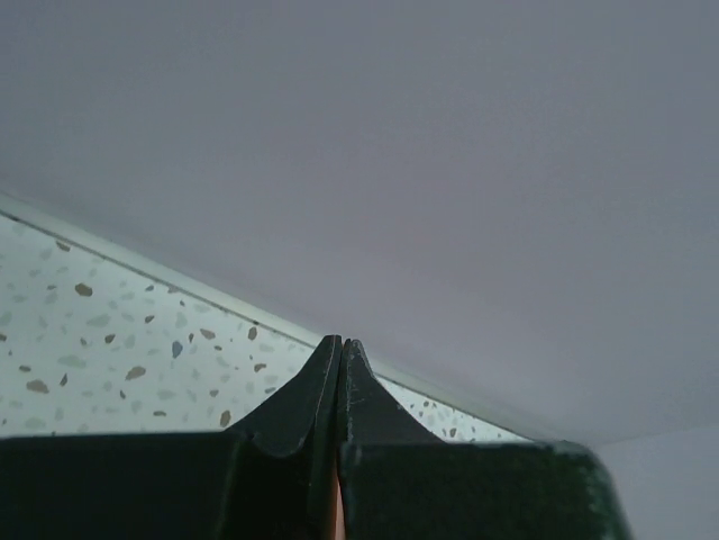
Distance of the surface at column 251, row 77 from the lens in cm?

34.7 cm

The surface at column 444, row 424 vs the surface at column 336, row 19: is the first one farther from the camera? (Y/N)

Y

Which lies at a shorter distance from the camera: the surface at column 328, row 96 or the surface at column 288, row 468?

The surface at column 288, row 468

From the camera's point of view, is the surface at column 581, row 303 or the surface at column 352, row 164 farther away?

The surface at column 581, row 303

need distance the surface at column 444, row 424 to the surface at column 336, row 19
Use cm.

62.3 cm

